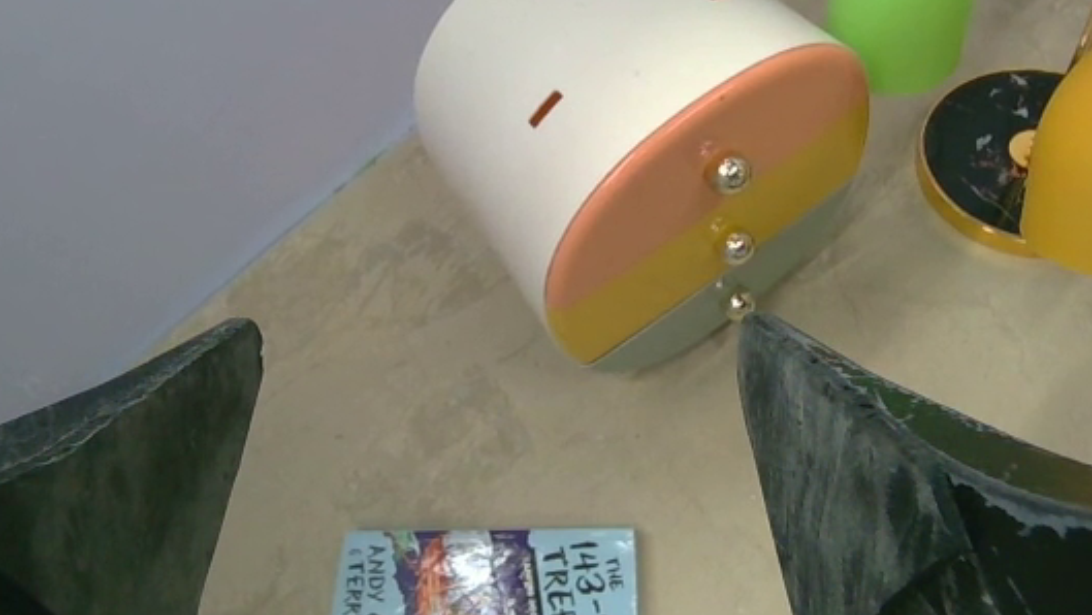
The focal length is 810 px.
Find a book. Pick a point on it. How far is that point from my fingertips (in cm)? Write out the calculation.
Where the fingertips would meet: at (496, 334), depth ≈ 14.8 cm
Book: at (455, 605), depth ≈ 50.3 cm
Forward = object depth − fingertip depth = 50.3 − 14.8 = 35.5 cm
Right of the fingertips ≈ -4.6 cm
Down from the fingertips ≈ 23.2 cm
Straight-line distance = √(forward² + right² + down²) = √(35.5² + (-4.6)² + 23.2²) = 42.7 cm
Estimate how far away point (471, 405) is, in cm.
59.2
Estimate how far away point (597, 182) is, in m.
0.380
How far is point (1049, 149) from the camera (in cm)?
36.4
